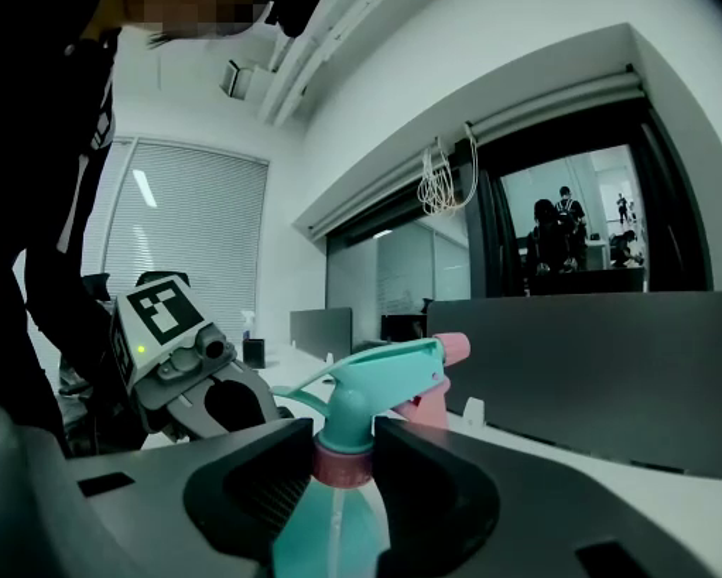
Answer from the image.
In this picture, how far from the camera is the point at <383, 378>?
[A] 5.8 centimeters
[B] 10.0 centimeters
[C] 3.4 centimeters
B
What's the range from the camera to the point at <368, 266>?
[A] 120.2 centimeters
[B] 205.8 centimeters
B
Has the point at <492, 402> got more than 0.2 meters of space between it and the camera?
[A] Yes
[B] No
A
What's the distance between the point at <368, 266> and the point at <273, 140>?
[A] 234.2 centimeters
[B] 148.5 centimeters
B
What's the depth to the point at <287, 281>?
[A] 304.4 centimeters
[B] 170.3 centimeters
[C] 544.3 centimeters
B
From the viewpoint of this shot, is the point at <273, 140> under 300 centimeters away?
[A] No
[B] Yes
B
